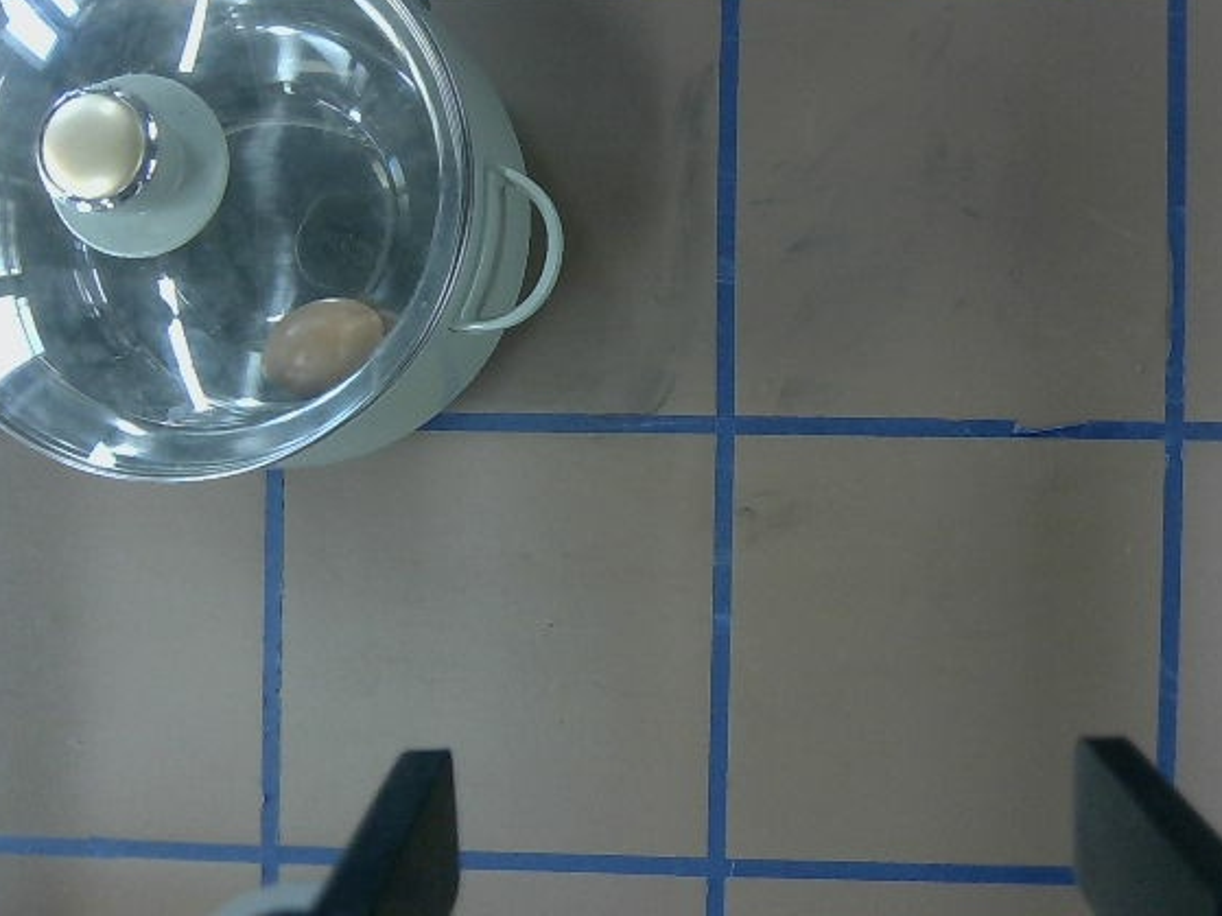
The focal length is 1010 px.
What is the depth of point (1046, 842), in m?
0.537
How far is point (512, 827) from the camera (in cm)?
54.7
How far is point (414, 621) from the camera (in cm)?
54.8
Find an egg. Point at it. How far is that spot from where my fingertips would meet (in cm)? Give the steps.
Where the fingertips would meet: at (757, 764), depth ≈ 16.0 cm
Egg: at (329, 337), depth ≈ 46.6 cm
Forward = object depth - fingertip depth = 46.6 - 16.0 = 30.6 cm
Right of the fingertips ≈ -17.7 cm
Down from the fingertips ≈ -8.2 cm
Total distance = sqrt(forward^2 + right^2 + down^2) = sqrt(30.6^2 + (-17.7)^2 + (-8.2)^2) = 36.3 cm
